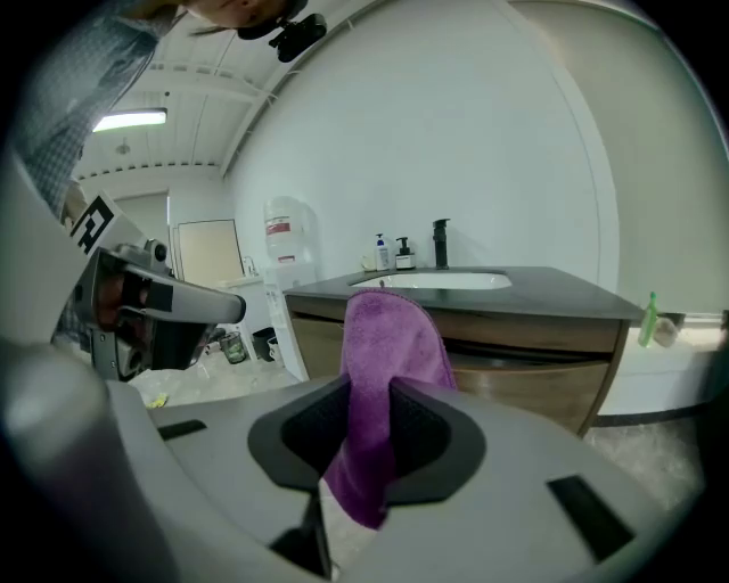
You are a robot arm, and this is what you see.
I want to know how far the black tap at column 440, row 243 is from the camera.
Around 23.8in.

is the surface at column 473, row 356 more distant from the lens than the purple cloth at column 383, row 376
Yep.

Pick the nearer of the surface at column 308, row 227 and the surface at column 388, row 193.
The surface at column 388, row 193.

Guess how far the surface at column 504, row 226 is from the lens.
Around 20.4in.

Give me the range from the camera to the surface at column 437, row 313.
Around 10.5in.

